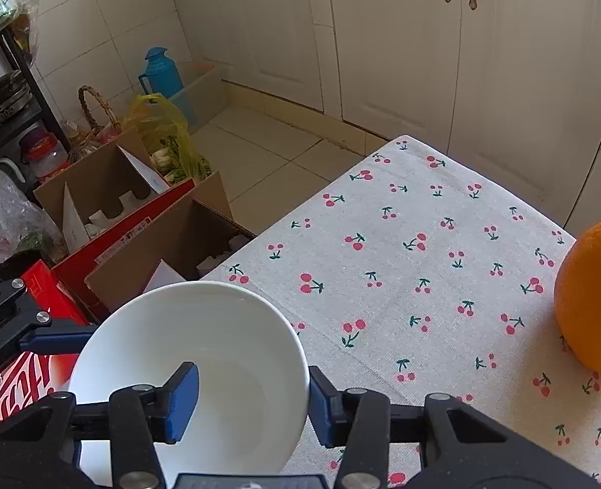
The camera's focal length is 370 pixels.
<question>The point at 447,245 and the point at 74,282: how much farther off is the second one? Measure in centimetres. Round it.</question>
<answer>32 cm.</answer>
